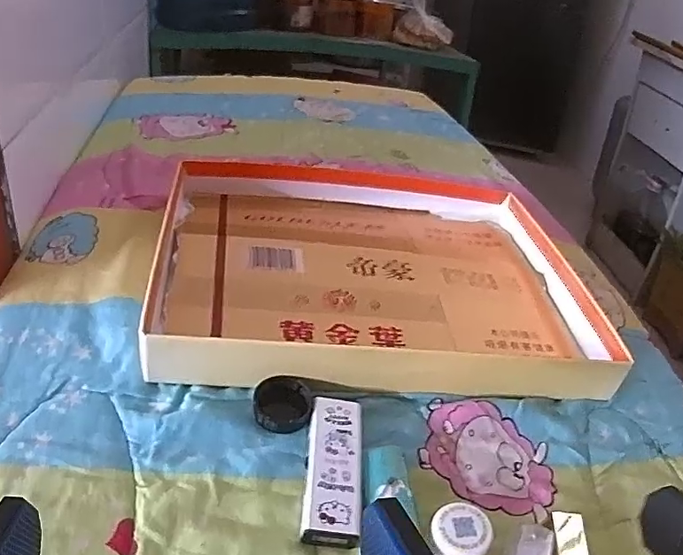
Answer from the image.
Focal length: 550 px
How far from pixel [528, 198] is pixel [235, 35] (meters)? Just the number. 0.862
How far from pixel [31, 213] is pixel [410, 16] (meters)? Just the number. 1.175
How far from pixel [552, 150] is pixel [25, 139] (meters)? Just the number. 2.550
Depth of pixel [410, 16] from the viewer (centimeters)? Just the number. 128.7
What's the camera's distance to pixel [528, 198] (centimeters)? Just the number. 59.1
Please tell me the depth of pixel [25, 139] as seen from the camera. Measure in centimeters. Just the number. 36.7
